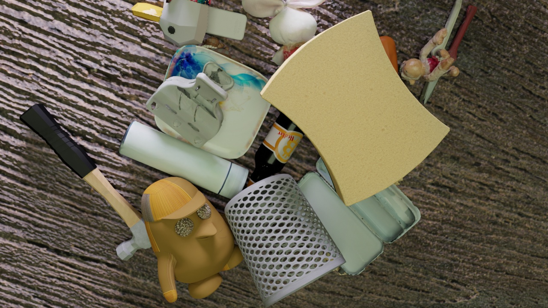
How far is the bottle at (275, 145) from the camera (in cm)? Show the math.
Opposite edges: (288, 118), (247, 186)
True size parallel to the image plane ≈ 15.0 cm
Size in pixels = √((288 − 247)² + (186 − 118)²) = 79 px
Focal length ≈ 390 px
Distance from the camera = focal length × true size ÷ size in pixels = 390 × 15.0 ÷ 79 = 74.1 cm
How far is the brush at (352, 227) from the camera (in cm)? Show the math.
Opposite edges: (317, 179), (383, 248)
True size parallel to the image plane ≈ 19.1 cm
Size in pixels = √((383 − 317)² + (248 − 179)²) = 95 px
Distance from the camera = focal length × true size ÷ size in pixels = 390 × 19.1 ÷ 95 = 78.4 cm
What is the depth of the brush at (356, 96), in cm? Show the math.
Opposite edges: (305, 43), (400, 180)
True size parallel to the image plane ≈ 26.1 cm
Size in pixels = √((400 − 305)² + (180 − 43)²) = 167 px
Distance from the camera = focal length × true size ÷ size in pixels = 390 × 26.1 ÷ 167 = 61.0 cm
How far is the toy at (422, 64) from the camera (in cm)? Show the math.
Opposite edges: (399, 75), (454, 59)
True size parallel to the image plane ≈ 10.4 cm
Size in pixels = √((454 − 399)² + (75 − 59)²) = 57 px
Distance from the camera = focal length × true size ÷ size in pixels = 390 × 10.4 ÷ 57 = 71.2 cm
